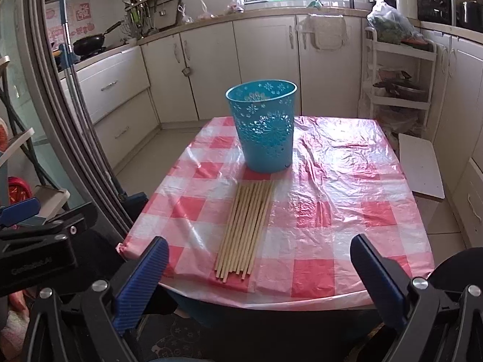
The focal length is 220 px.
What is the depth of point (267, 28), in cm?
106.6
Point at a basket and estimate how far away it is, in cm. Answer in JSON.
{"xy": [263, 106], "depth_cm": 34.2}
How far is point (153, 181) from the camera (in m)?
1.190
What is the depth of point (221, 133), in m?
0.593
